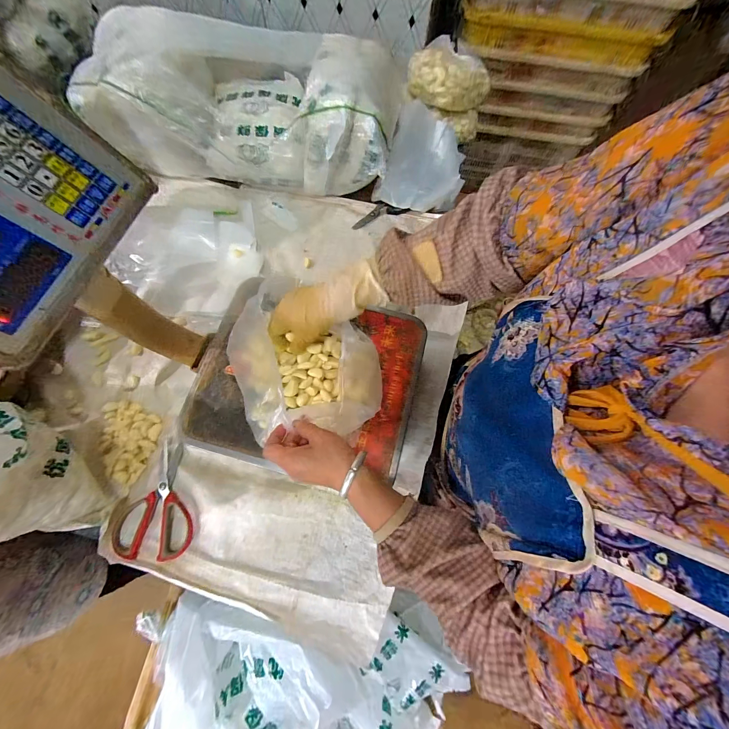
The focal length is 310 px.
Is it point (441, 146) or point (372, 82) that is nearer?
point (372, 82)

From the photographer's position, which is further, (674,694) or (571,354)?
(571,354)

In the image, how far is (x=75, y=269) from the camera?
31.1cm

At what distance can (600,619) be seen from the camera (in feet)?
0.56

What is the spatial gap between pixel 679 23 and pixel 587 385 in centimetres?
144.1

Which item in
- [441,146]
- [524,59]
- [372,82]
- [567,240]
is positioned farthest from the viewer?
[524,59]

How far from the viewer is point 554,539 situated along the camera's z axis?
0.20 m

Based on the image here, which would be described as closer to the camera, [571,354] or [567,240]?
[571,354]

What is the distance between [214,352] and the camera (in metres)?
0.50

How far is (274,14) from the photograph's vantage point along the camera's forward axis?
3.353 ft

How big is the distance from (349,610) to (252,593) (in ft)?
0.49

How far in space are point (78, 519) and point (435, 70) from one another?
1.09 m

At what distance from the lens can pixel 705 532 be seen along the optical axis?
0.474 ft

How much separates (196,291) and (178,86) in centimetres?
36.9

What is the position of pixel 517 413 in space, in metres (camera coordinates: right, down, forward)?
(0.121, 0.039, 0.246)

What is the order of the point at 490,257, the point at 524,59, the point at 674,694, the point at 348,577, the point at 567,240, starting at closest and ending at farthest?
the point at 674,694, the point at 567,240, the point at 490,257, the point at 348,577, the point at 524,59

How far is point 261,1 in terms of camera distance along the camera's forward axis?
99.8 cm

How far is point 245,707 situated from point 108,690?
3.759ft

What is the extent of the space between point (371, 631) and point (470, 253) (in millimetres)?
540

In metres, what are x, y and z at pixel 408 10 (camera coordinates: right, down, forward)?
(0.131, -1.060, 0.933)

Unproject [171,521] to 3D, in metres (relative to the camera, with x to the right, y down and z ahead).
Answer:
(-0.325, 0.266, 0.525)

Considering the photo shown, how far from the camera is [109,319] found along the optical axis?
1.392 ft

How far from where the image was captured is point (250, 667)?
547 millimetres
